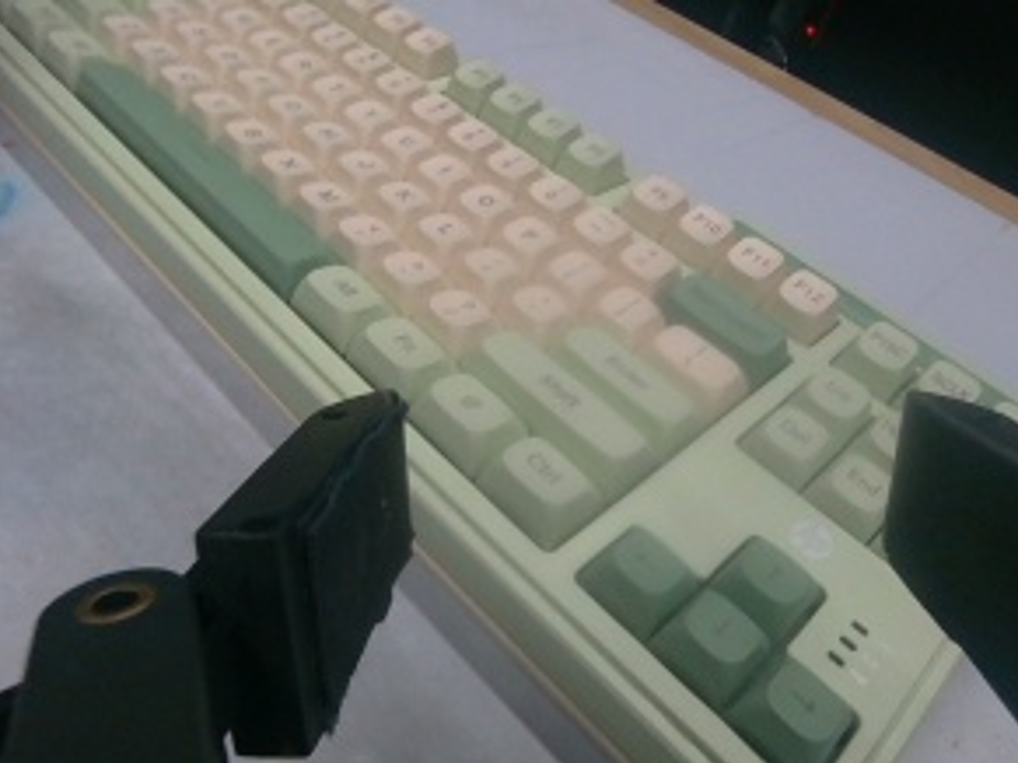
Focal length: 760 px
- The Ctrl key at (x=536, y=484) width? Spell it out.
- twenty-one millimetres
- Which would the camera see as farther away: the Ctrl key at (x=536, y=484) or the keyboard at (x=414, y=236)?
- the keyboard
